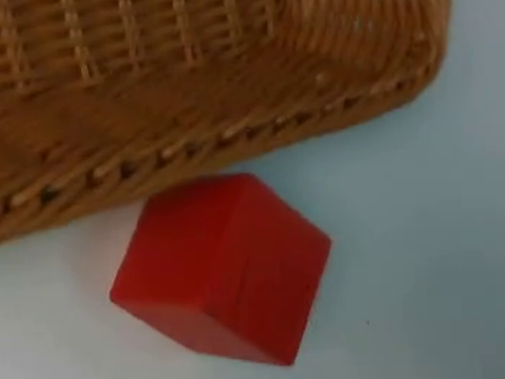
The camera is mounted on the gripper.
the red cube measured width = 69 mm
